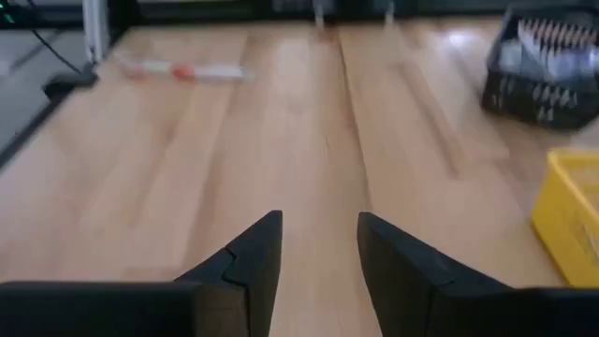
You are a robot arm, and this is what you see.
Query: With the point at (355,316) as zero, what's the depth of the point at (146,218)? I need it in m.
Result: 0.054 m
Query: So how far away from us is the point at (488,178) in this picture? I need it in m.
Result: 0.255 m
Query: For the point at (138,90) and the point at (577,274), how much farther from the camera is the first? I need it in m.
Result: 0.185 m
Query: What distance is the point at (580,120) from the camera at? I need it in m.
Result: 0.272 m
